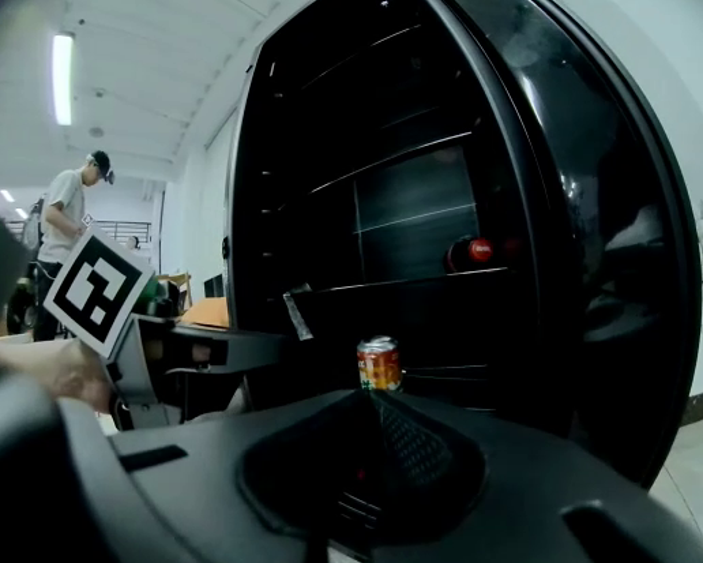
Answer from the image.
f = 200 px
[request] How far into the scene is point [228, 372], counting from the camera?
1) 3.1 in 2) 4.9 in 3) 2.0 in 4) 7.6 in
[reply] 2
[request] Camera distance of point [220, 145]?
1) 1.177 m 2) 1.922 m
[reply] 2
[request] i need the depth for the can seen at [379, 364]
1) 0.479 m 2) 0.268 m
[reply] 2
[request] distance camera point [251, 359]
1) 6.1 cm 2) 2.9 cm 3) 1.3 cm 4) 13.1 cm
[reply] 4
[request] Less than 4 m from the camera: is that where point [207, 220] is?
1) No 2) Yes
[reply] 2
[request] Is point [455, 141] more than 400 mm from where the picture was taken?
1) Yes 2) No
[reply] 2
